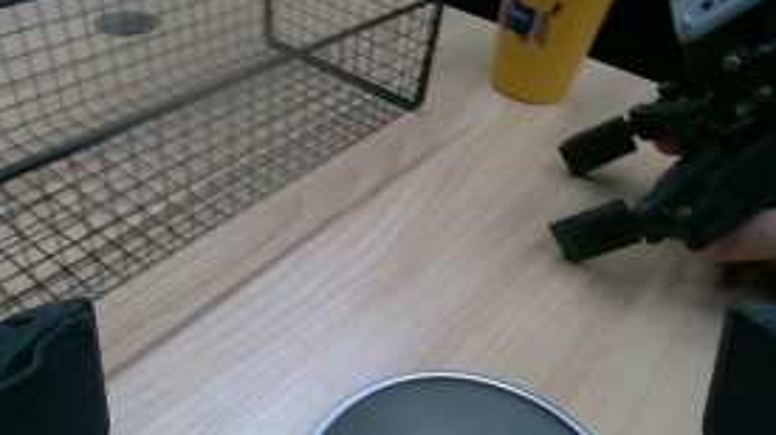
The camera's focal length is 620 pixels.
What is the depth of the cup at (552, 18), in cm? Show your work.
Actual span ~ 6.8 cm
Endpoints: (500, 10), (600, 26)
Span in the image = sqrt((600 - 500)**2 + (26 - 10)**2) = 101 px
Distance = focal length * actual span / span in the image = 620 * 6.8 / 101 = 41.7 cm
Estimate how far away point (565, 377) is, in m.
0.27
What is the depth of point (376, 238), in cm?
32.2
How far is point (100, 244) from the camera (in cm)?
29.7
